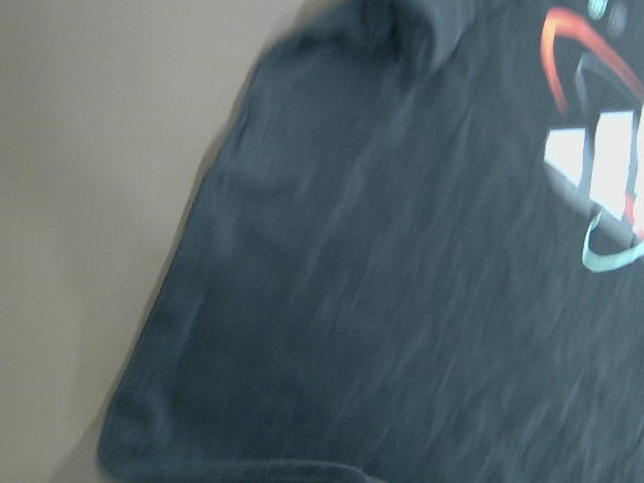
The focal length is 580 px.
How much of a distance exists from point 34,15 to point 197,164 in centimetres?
8.5

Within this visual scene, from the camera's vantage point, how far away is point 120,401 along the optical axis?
0.247 m

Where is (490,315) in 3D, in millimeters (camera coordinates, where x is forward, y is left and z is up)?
(348, -101, -44)

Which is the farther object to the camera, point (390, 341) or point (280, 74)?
point (390, 341)

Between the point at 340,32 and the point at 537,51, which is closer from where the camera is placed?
the point at 340,32

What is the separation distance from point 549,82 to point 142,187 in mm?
268

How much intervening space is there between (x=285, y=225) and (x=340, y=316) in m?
0.056

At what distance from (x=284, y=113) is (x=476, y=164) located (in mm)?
123

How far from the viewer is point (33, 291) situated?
228 mm

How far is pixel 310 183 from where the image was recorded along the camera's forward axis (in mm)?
287

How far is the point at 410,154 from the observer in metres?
0.315

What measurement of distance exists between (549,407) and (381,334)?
14.8 cm

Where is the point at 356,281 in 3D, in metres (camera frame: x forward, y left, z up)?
(0.300, -0.018, -0.021)

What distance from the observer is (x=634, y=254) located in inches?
16.62

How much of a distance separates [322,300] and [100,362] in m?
0.106

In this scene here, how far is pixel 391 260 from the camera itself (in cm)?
31.1

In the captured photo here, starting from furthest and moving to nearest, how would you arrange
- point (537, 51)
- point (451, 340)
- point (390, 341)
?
point (537, 51)
point (451, 340)
point (390, 341)

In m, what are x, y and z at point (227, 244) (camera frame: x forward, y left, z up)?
(0.266, 0.043, -0.001)

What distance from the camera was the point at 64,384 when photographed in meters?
0.237

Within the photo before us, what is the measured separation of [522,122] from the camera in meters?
0.357

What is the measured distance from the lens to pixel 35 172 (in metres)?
0.226

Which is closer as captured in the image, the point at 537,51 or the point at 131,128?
the point at 131,128

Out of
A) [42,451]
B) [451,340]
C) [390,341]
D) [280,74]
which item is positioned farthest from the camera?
[451,340]
